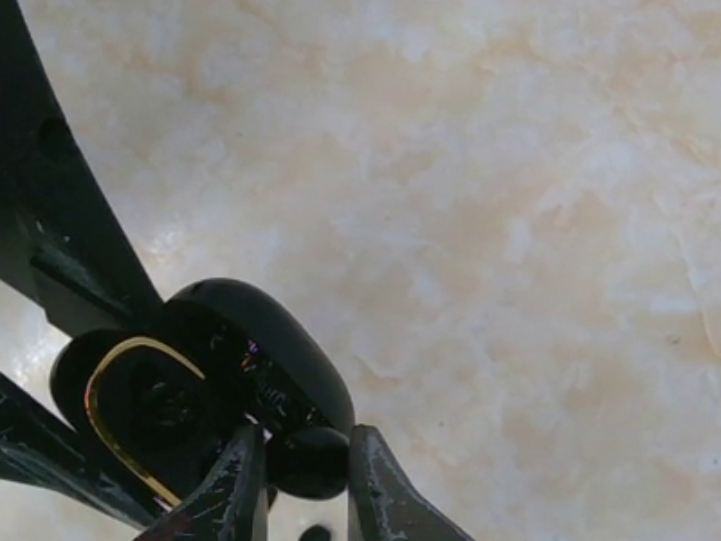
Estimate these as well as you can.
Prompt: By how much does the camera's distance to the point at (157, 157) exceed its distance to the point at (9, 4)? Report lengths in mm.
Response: 323

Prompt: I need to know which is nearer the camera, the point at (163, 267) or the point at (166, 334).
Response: point at (166, 334)

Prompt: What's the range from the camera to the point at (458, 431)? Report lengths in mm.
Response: 408

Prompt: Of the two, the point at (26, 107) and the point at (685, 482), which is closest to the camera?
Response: point at (26, 107)

